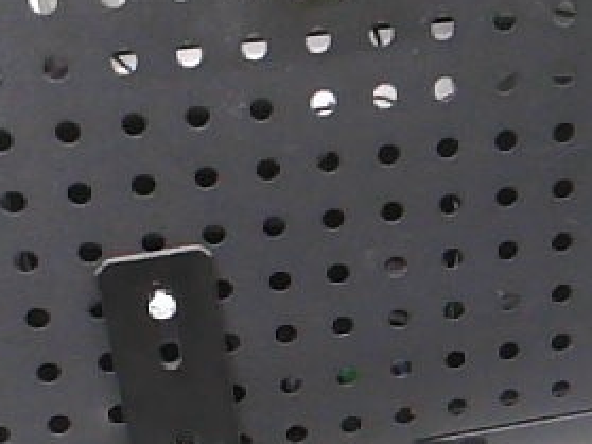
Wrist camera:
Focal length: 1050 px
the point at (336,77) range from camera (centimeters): 26
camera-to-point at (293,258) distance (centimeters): 28
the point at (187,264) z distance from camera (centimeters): 27
